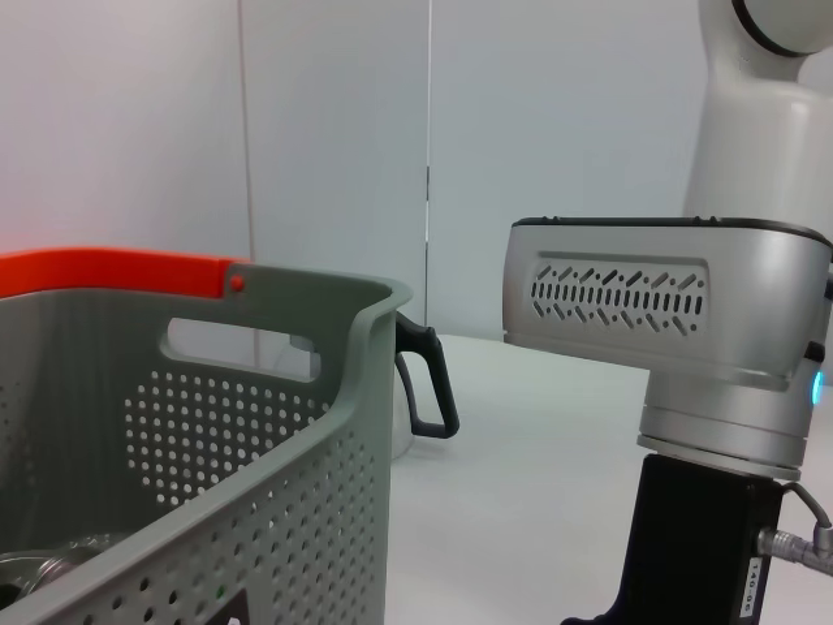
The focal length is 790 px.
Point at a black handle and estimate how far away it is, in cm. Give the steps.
Pixel: (436, 383)
Opposite edges: (410, 320), (438, 438)
Span in pixels = √((438 - 410)² + (438 - 320)²) = 121 px
True span ≈ 10.2 cm
Distance from the camera = focal length · true span / span in pixels = 790 · 10.2 / 121 = 66.6 cm
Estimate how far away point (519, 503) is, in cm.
56.6
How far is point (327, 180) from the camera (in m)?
0.75
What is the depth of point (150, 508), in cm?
49.6
